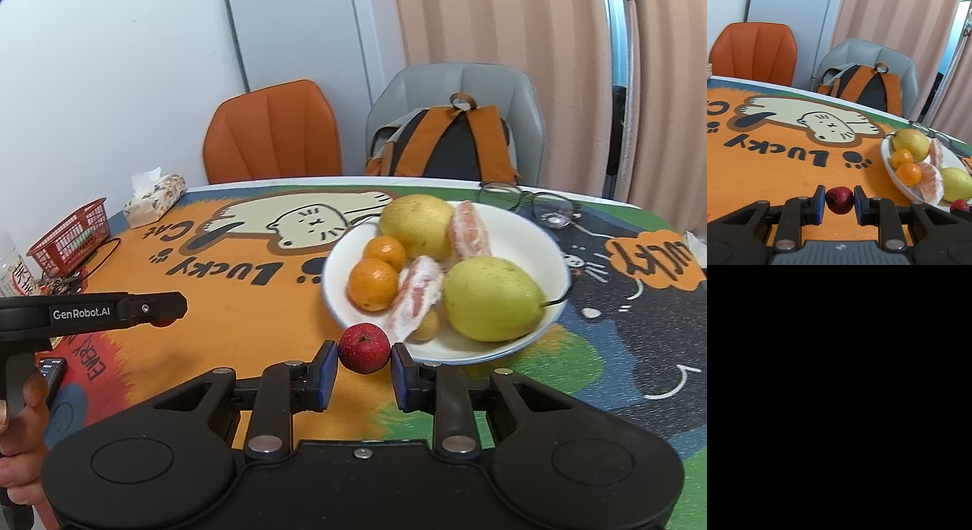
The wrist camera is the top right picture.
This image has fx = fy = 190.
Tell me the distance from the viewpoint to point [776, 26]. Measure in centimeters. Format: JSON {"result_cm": 87.2}
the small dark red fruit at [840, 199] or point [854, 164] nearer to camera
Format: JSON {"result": "small dark red fruit at [840, 199]"}
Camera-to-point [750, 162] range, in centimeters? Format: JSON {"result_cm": 25.9}
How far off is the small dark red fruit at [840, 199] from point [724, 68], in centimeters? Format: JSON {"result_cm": 97.3}
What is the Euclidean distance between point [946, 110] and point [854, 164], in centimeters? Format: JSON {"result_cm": 162.7}
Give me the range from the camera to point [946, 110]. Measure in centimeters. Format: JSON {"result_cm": 157.4}
